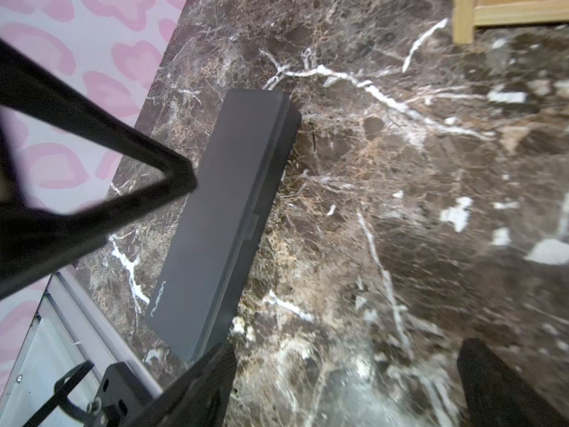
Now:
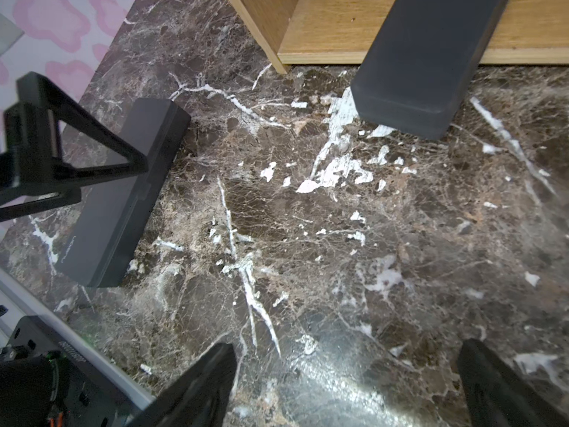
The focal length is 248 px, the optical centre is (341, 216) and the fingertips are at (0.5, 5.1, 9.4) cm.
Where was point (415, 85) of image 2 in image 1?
out of view
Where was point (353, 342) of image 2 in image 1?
out of view
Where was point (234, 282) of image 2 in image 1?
[414, 400]
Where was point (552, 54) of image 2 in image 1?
out of view
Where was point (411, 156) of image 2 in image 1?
out of view
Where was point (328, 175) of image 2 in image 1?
out of view
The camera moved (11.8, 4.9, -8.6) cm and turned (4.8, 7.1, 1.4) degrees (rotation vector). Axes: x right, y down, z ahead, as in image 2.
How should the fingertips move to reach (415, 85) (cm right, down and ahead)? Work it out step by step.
Match in image 1: out of view, so can't triangulate
Estimated depth ≈ 15.4 cm
Right of the camera ≈ 4.6 cm
Down from the camera ≈ -7.5 cm
Offset = (right, down, depth) - fingertips = (4.6, -7.5, 15.4) - (0.5, 5.1, 9.4) = (4.1, -12.6, 6.0) cm
Is that point where the fingertips would close? no
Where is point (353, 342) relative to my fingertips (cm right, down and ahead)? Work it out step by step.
Match in image 1: out of view, so can't triangulate
Estimated depth ≈ 17.1 cm
Right of the camera ≈ 0.8 cm
Down from the camera ≈ 8.1 cm
Offset = (right, down, depth) - fingertips = (0.8, 8.1, 17.1) - (0.5, 5.1, 9.4) = (0.3, 3.0, 7.7) cm
Is that point where the fingertips would close? no
